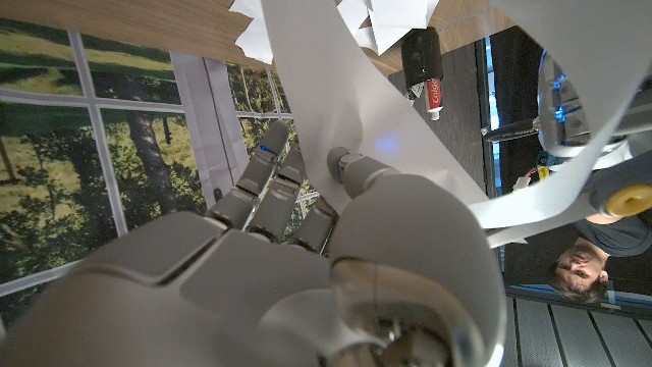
Is the distance from the camera to point x=475, y=88 greater than the distance to point x=160, y=43? (yes/no) -> Yes
How far away from the viewer does point x=468, y=132 sit? -> The photo places point x=468, y=132 at a depth of 172 centimetres.
Which would the camera see as farther away: point x=137, y=184 or point x=575, y=322? -> Depth comparison of point x=137, y=184 and point x=575, y=322: the farther is point x=575, y=322.
From this vantage point, how far off is point x=240, y=57? -> Point x=240, y=57 is at a depth of 47 centimetres.
How far does point x=471, y=103 lie from the point of view of this shot? -> Looking through the camera, point x=471, y=103 is about 169 centimetres away.
If you stretched a string from point x=468, y=132 straight to point x=137, y=184, how long would it be? -> The segment joining point x=468, y=132 and point x=137, y=184 has a length of 196 centimetres.
Report the point-to-point distance between point x=471, y=103 and point x=240, y=57. -> The Euclidean distance from point x=471, y=103 to point x=240, y=57 measures 178 centimetres.
